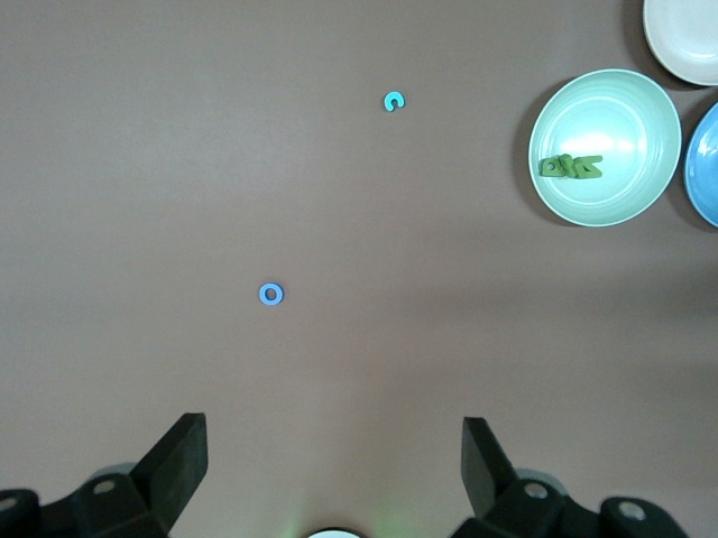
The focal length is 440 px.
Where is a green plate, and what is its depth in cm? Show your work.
Pixel: (614, 114)
Edges: (604, 70), (604, 225)
Span in the image = 225 - 70 = 155 px
Real span ~ 19.8 cm
Distance = focal length * real span / span in the image = 440 * 19.8 / 155 = 56.2 cm
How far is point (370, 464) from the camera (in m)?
0.684
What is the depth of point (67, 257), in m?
0.614
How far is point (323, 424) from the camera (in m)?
0.669
